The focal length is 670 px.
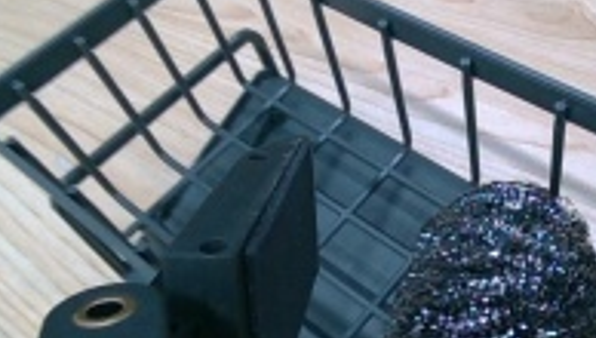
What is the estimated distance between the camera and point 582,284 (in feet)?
0.370

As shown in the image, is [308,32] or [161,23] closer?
[308,32]

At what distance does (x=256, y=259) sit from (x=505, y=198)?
8.6 cm

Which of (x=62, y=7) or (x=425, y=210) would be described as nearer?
(x=425, y=210)

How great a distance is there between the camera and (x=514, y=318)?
0.400 ft

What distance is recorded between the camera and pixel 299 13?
34.3 cm

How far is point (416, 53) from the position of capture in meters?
0.304

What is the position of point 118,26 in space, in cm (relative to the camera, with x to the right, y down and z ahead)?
(-5.1, -4.2, 20.9)

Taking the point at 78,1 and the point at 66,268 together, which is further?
the point at 78,1

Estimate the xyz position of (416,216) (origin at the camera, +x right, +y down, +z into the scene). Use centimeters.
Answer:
(3.8, 1.5, 21.3)

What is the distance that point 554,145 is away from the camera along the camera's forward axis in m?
0.156

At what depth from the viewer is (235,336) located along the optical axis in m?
0.075

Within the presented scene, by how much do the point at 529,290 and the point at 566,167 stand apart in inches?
5.71

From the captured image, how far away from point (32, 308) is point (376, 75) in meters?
0.168

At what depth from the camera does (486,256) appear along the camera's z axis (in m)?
0.124

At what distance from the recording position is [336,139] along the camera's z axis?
22.8 centimetres

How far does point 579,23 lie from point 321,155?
5.69 inches
